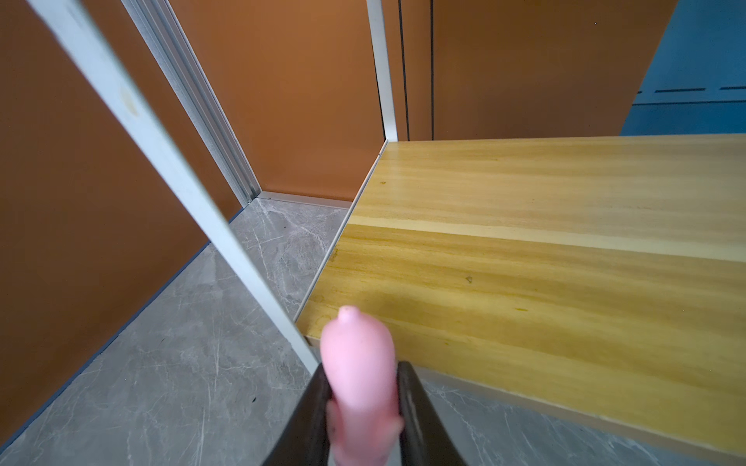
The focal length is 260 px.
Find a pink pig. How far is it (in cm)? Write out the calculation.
Position in the image: (358, 358)
Edge pixels: (331, 388), (396, 383)
Size in the image = sqrt((396 - 331)**2 + (388 - 383)**2) = 65 px
Real size ~ 2.0 cm
Depth = focal length * real size / size in the image = 260 * 2.0 / 65 = 8.0 cm
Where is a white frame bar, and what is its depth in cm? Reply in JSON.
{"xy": [66, 16], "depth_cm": 5.0}
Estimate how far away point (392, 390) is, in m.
0.08
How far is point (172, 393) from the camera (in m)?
0.29
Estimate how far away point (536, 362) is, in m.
0.10
